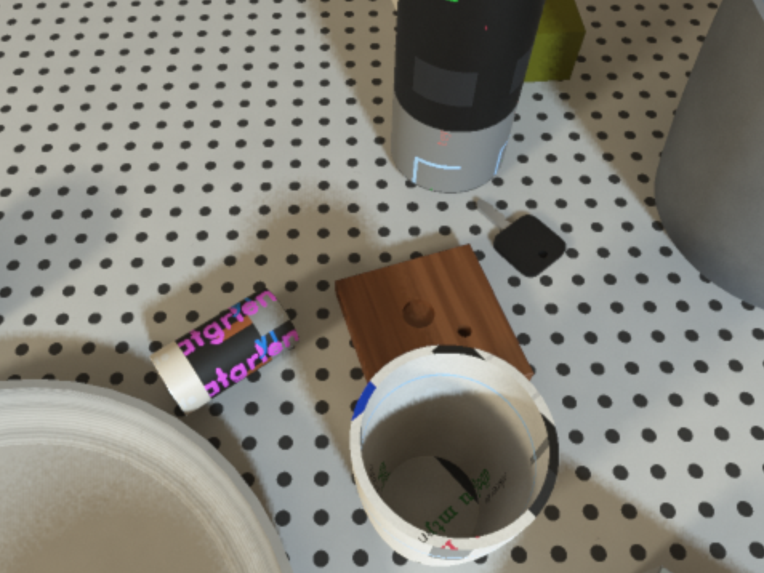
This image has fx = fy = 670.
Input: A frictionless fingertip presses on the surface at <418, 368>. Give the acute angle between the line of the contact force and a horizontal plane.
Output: 1°
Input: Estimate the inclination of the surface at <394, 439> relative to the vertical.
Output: 8°
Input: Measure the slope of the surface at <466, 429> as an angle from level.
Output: 83°
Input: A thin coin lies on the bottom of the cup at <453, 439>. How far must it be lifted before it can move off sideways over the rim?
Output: 7.3 centimetres
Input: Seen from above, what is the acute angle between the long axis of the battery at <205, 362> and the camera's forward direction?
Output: 51°
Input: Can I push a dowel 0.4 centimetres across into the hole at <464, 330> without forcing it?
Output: yep
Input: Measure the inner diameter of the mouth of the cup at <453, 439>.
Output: 4.8 centimetres
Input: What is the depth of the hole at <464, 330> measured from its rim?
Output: 0.6 centimetres
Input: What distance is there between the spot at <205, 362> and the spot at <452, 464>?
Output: 9.6 centimetres
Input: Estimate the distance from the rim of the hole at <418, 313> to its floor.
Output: 0.3 centimetres
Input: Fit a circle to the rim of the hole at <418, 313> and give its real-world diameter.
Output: 1.3 centimetres
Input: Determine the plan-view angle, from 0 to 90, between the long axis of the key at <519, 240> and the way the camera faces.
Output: 43°
